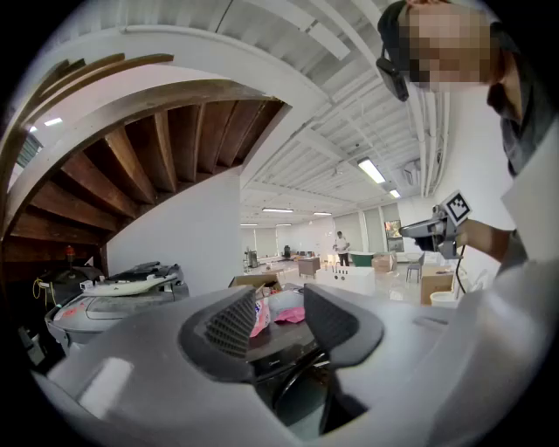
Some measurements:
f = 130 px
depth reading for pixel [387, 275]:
3.48m
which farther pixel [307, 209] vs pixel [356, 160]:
pixel [307, 209]
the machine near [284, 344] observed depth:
0.43m
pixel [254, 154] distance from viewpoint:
1.54m
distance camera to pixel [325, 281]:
3.38m
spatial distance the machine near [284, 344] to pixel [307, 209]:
5.04m
